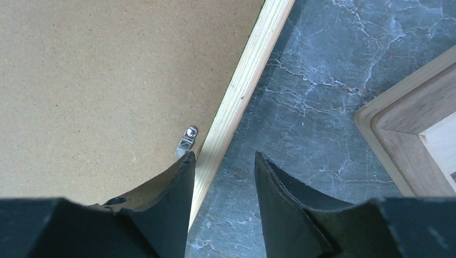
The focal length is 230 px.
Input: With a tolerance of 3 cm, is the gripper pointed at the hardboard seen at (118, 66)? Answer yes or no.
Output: no
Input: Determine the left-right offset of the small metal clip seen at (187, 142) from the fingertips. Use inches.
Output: 1 to the left
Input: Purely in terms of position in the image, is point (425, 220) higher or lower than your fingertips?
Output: lower
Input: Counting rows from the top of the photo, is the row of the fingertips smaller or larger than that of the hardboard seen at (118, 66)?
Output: larger
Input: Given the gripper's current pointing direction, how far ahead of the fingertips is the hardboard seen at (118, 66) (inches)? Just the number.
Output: 2
